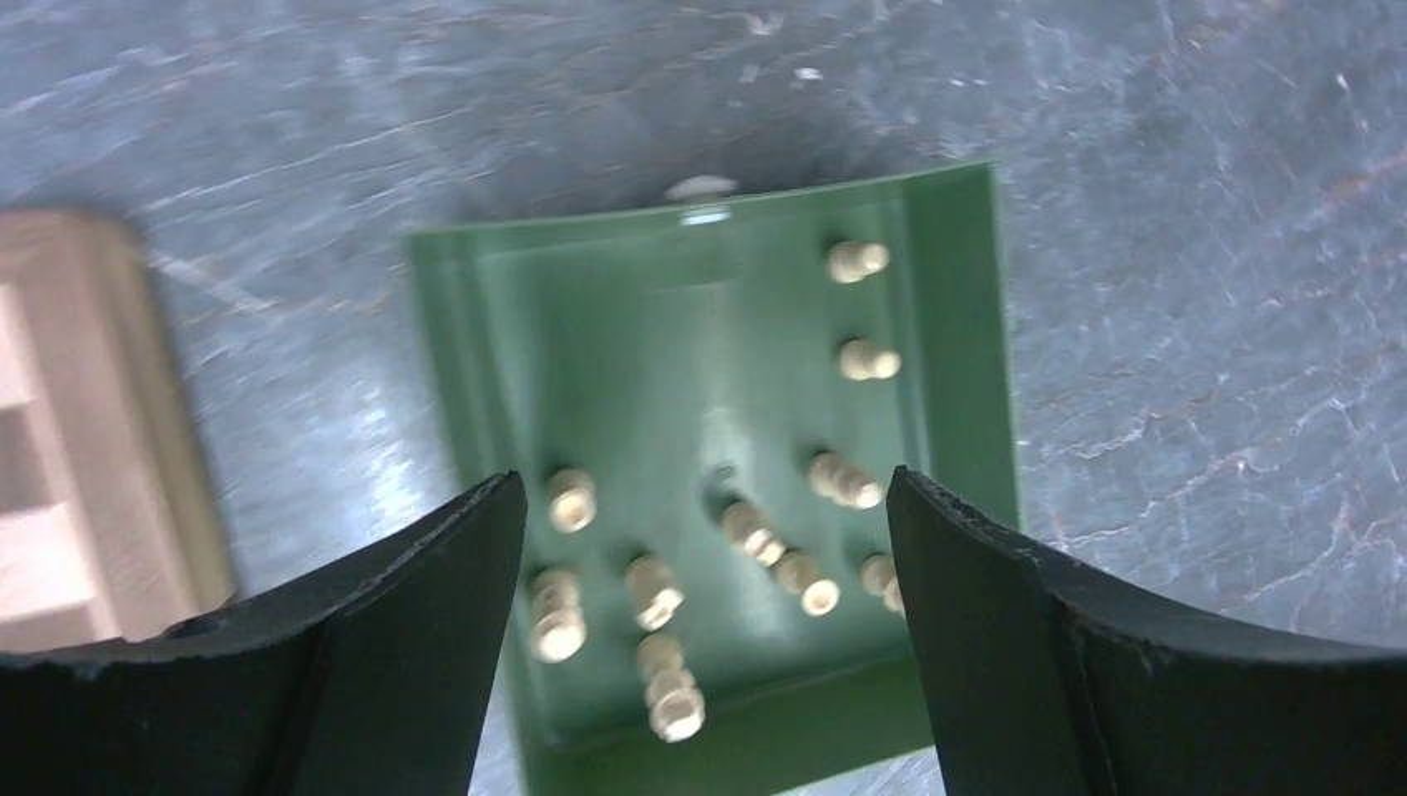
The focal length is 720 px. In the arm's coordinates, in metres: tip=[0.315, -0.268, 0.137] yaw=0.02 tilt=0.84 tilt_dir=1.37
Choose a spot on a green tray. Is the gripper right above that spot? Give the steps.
Green tray: at (637, 332)
Spot straight below the gripper: (631, 428)
Error right in the picture ≈ 0.003 m
Error up in the picture ≈ 0.036 m
Picture right, in the arm's axes = (cos(yaw), sin(yaw)) = (cos(0.02), sin(0.02)) = (1.000, 0.020)
Picture up, in the arm's axes = (-sin(yaw), cos(yaw)) = (-0.020, 1.000)
Move = error right × picture right + error up × picture up = 0.003 × (1.000, 0.020) + 0.036 × (-0.020, 1.000) = (0.002, 0.036) m
Target = tip + move = (0.315, -0.268) + (0.002, 0.036) = (0.317, -0.232) m
Length of the move = √(0.002² + 0.036²) = 0.036 m
Lined up (within 0.02 m)? 0.036 ≥ 0.02, so no
